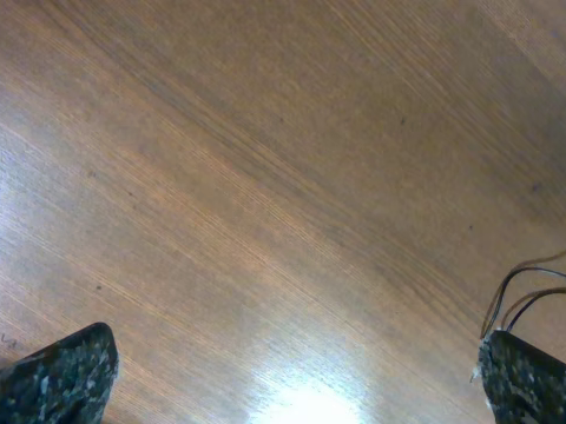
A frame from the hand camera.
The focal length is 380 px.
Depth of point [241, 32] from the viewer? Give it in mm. 363
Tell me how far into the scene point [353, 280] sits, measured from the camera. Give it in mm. 404
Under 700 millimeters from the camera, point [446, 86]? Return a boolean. True
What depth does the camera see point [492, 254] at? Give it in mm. 411
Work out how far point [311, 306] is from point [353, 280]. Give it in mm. 52
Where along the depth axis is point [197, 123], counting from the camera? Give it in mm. 371
